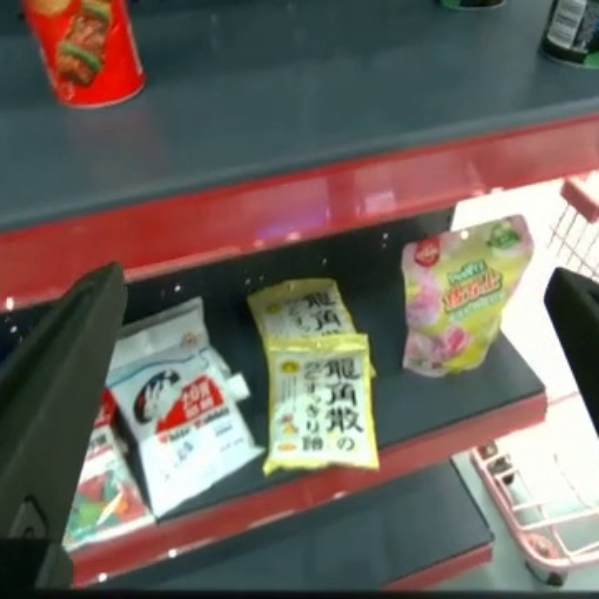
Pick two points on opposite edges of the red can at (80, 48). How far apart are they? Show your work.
Physical size ~ 6.1 cm
Edges: (44, 58), (132, 35)
Size in the image = sqrt((132 - 44)**2 + (58 - 35)**2) = 91 px
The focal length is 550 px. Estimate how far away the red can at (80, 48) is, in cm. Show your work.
Depth = focal length * physical size / size in the image = 550 * 6.1 / 91 = 36.9 cm
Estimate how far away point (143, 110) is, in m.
0.380
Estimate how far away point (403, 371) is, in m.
0.735
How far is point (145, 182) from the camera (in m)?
0.314
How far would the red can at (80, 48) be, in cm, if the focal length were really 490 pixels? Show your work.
Depth = focal length * physical size / size in the image = 490 * 6.1 / 91 = 32.8 cm
